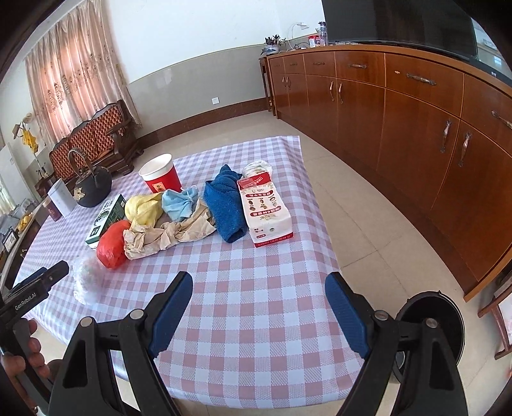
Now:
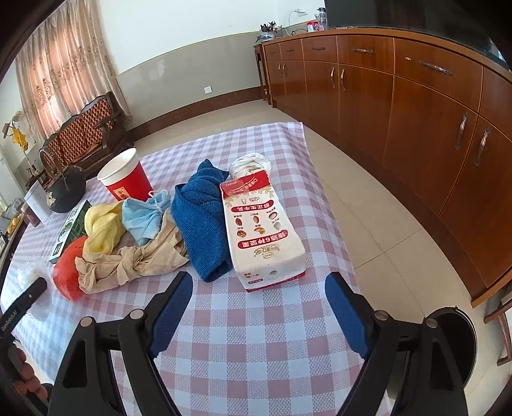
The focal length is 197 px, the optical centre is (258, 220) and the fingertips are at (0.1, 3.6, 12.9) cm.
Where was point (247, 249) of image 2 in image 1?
[256, 216]
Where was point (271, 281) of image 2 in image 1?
[271, 237]
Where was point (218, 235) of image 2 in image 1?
[236, 212]
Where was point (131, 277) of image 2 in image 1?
[171, 242]
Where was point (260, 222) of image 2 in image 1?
[264, 202]
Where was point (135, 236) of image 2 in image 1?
[173, 217]
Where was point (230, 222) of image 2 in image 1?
[245, 203]
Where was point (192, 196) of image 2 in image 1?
[219, 187]
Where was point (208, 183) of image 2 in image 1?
[229, 179]
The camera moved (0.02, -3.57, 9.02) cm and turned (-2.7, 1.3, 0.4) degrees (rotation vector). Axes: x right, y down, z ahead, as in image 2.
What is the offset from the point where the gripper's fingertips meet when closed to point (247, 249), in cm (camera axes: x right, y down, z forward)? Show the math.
Same point in image 1: (256, 216)
Lens distortion: small
With the camera's turn undone = (256, 216) rotated by (2.7, -1.3, -0.4) degrees = (251, 207)
Disparity in y = 207 - 249 = -42 px
Pixels from centre = 207 - 220 = -13 px
Depth = (focal length * move down - pixels from centre * move ahead) / disparity = (197 * (-3.57) - (-13) * 9.02) / (-42) = (-703.29 - (-117.26)) / (-42) = -586.03 / (-42) = 14.0 cm
Right of the camera = (x - centre x) * depth / focal length = (247 - 258) * 14.0 / 197 = -0.8 cm
Down from the camera = (y - centre y) * depth / focal length = (249 - 220) * 14.0 / 197 = 2.1 cm
Offset = (right, down, depth) - fingertips = (-0.8, 2.1, 14.0) - (0.1, 3.6, 12.9) = (-0.9, -1.5, 1.1) cm
Between the fingers? maybe
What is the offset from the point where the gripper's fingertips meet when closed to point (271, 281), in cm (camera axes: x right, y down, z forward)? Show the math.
Same point in image 1: (271, 237)
Lens distortion: small
With the camera's turn undone = (271, 237) rotated by (2.7, -1.3, -0.4) degrees = (267, 228)
Disparity in y = 228 - 281 = -53 px
Pixels from centre = 228 - 220 = 8 px
Depth = (focal length * move down - pixels from centre * move ahead) / disparity = (197 * (-3.57) - 8 * 9.02) / (-53) = (-703.29 - 72.16) / (-53) = -775.45 / (-53) = 14.6 cm
Right of the camera ≈ 1.1 cm
Down from the camera ≈ 4.7 cm
Offset = (right, down, depth) - fingertips = (1.1, 4.7, 14.6) - (0.1, 3.6, 12.9) = (1.0, 1.1, 1.7) cm
Between the fingers? maybe
